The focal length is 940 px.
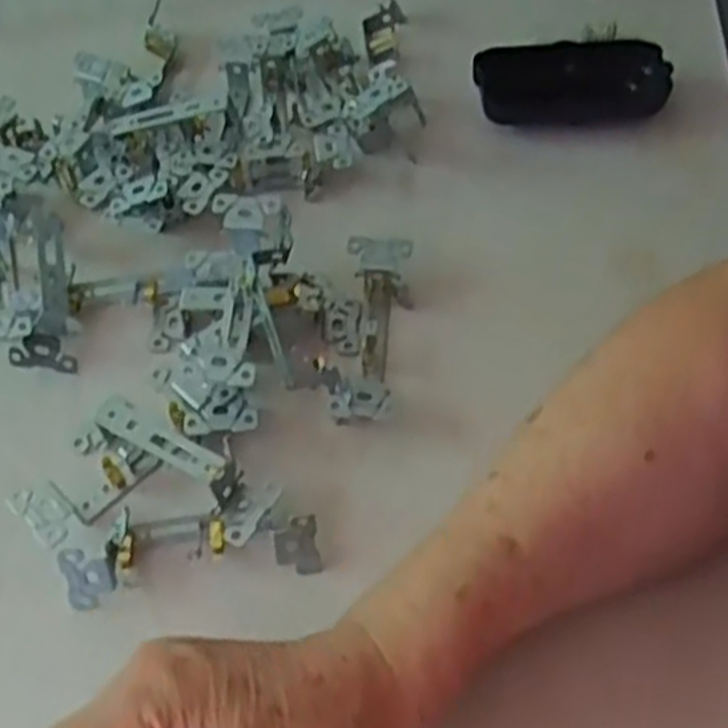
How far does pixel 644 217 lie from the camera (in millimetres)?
527

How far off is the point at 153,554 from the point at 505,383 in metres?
0.18

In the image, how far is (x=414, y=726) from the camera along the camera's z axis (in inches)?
12.04

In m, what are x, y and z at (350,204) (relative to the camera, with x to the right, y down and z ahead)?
(-0.007, -0.089, 0.520)

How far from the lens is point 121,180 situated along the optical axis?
50.3 centimetres

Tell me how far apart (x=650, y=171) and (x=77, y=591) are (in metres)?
0.39

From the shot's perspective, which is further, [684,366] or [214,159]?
[214,159]

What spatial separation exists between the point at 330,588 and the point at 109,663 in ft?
0.32

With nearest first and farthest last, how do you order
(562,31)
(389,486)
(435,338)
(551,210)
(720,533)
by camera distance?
1. (720,533)
2. (389,486)
3. (435,338)
4. (551,210)
5. (562,31)

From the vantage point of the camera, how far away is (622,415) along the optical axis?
14.24 inches

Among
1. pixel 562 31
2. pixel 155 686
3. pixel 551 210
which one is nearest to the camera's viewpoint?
pixel 155 686

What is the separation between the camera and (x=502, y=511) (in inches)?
13.70

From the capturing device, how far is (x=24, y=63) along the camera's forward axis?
1.935 ft

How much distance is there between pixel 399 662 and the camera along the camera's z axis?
0.31m

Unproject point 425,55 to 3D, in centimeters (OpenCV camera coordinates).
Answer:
(3.9, -19.9, 60.4)

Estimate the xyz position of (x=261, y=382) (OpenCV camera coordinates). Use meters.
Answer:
(-0.050, 0.009, 0.456)

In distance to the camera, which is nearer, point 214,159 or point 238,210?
point 238,210

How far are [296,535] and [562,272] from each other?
0.705ft

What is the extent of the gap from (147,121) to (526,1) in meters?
0.28

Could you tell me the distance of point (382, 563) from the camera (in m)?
0.41

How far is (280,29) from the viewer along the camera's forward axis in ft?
1.86

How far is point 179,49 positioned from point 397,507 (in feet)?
1.10

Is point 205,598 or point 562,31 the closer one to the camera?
point 205,598
